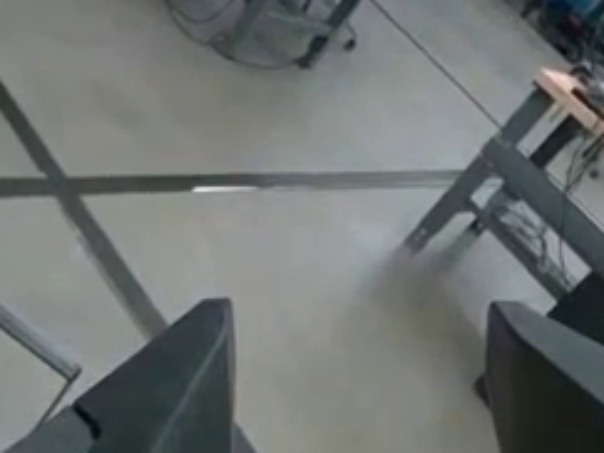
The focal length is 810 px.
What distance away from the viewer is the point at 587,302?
253.7cm

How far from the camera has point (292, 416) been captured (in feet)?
6.81

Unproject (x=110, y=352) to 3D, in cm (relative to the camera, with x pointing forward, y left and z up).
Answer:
(188.4, 44.1, -28.7)

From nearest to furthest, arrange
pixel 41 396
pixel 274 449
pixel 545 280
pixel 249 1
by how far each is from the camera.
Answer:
pixel 41 396, pixel 274 449, pixel 545 280, pixel 249 1

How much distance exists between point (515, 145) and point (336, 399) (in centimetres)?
127.4

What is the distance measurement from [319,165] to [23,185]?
4.489 feet

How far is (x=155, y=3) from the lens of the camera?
11.448 feet

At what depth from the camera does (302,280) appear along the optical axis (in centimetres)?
256.2

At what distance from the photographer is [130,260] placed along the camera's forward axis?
2165 millimetres

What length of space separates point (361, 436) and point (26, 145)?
1217 mm

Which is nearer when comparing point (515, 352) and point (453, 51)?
point (515, 352)

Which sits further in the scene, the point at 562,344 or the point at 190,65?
the point at 190,65

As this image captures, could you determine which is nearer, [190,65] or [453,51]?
[190,65]

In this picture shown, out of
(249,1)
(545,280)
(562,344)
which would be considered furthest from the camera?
(249,1)

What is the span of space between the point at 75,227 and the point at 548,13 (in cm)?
388.4

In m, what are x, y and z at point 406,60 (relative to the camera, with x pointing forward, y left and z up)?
(5.022, -0.648, 1.032)

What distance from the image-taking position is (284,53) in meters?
3.94

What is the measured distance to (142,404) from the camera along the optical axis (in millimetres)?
75

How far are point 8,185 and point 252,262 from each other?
0.75 meters

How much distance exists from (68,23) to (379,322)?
1.54 m

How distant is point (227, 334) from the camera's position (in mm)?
94

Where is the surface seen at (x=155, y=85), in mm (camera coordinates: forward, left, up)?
(2950, 536, 514)

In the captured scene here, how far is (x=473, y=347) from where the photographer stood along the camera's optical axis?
2.87 m
